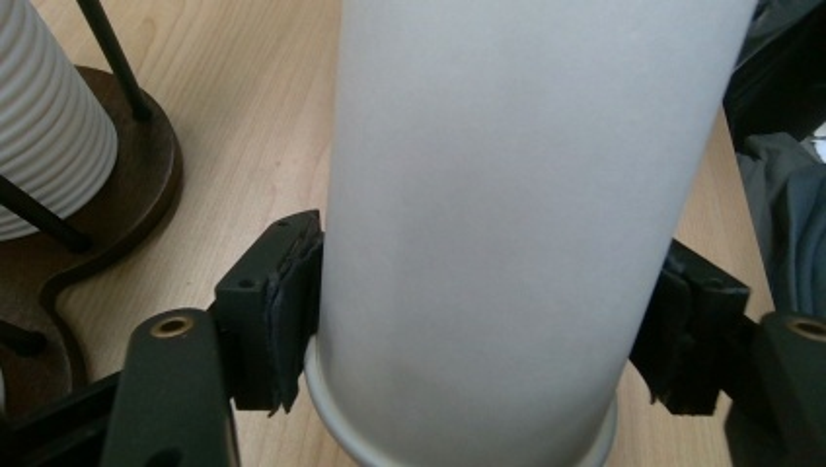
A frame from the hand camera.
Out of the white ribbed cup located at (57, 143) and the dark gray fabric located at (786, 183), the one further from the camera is the dark gray fabric.
